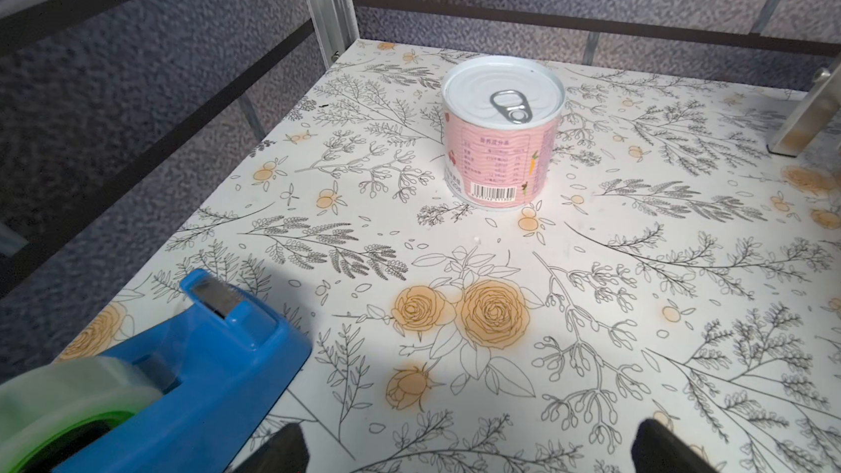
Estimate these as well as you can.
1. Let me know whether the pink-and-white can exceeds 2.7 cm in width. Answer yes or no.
yes
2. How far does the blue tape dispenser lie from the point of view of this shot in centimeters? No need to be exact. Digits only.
12
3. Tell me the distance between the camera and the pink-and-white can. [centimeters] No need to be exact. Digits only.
18
